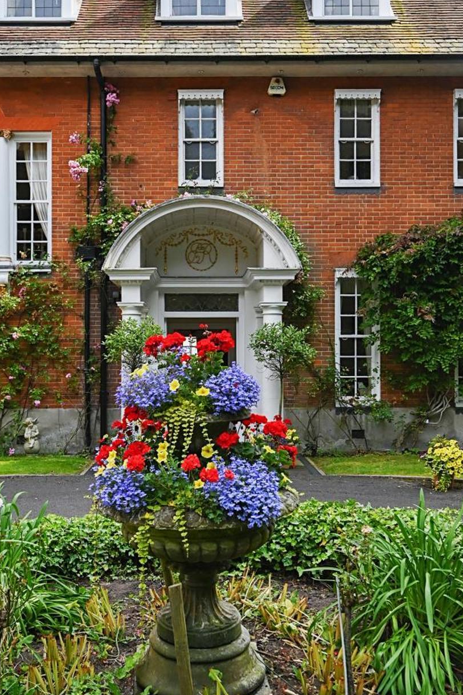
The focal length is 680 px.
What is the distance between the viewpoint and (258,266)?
43.2 ft

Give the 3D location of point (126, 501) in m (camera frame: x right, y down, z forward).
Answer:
(-0.58, 0.85, 3.72)

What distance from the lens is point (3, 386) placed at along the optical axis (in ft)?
42.6

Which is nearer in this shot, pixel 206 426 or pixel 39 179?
pixel 206 426

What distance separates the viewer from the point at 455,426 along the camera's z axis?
1326 cm

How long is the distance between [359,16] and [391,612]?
13105mm

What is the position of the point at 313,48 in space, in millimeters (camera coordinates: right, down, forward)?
(1559, -5711, 13058)

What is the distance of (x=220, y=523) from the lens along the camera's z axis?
144 inches

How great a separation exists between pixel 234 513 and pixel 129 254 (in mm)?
8871

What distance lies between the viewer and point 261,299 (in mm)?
12372

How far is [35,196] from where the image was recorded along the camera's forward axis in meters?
13.4

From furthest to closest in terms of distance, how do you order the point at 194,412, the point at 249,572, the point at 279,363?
the point at 279,363 > the point at 249,572 > the point at 194,412

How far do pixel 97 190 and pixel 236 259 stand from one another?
9.99ft

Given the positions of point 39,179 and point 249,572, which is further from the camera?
point 39,179

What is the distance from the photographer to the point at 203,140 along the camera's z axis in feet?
43.8

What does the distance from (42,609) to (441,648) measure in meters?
2.63

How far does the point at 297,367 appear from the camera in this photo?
42.4 feet

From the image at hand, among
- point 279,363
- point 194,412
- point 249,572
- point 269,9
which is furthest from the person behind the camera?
point 269,9

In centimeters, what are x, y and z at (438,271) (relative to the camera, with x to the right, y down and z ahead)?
(380, -139, 1268)

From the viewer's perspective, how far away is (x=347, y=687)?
335 cm

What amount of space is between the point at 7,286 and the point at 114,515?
10.1 metres

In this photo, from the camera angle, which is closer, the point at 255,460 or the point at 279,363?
the point at 255,460

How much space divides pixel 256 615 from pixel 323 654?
0.93 metres
